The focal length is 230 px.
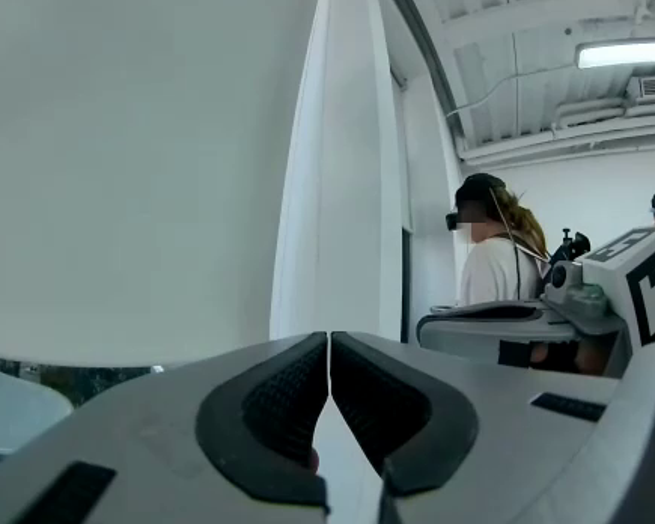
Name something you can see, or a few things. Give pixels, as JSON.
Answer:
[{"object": "blind", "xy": [63, 137]}]

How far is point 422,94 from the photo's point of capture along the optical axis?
1113 mm

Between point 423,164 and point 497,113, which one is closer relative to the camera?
point 423,164

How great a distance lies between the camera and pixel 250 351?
0.292 feet

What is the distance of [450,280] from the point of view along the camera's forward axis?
1000mm

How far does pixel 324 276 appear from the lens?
385 mm

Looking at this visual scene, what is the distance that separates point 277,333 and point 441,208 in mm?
986

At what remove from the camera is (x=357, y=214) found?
0.361m

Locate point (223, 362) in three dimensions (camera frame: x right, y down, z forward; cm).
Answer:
(-3.7, 3.8, 7.8)

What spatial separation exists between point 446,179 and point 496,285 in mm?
743

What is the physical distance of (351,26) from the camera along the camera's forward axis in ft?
1.355

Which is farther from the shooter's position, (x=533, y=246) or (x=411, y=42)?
(x=411, y=42)

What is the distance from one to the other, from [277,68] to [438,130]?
3.412 feet

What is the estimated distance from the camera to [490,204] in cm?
62.9

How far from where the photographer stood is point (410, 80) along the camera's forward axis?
1.149 m

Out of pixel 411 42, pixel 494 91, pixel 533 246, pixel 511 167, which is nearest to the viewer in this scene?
pixel 533 246

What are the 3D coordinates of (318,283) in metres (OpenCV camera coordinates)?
(-0.015, 0.038, 0.390)

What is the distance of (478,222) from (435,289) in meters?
0.447
